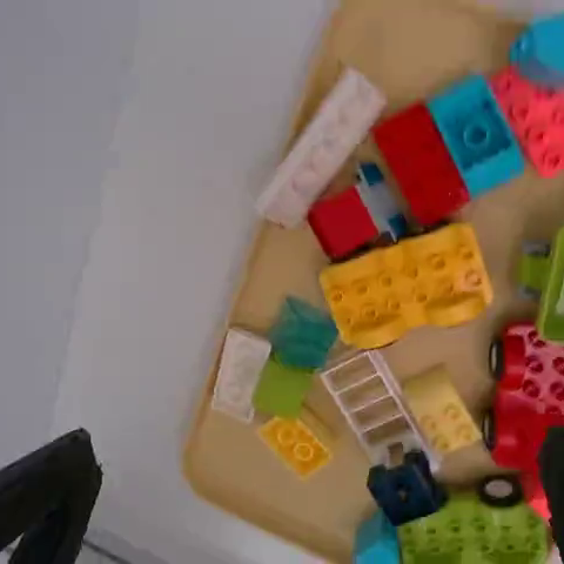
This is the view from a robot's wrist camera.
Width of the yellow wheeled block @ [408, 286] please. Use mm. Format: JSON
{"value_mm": 52}
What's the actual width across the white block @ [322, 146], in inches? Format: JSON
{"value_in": 1.2}
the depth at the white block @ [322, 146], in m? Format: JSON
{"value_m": 0.274}
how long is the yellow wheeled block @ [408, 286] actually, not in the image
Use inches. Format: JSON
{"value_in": 3.8}
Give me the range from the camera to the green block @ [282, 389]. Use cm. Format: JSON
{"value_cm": 31.1}
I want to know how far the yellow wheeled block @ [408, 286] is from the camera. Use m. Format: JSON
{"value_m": 0.275}
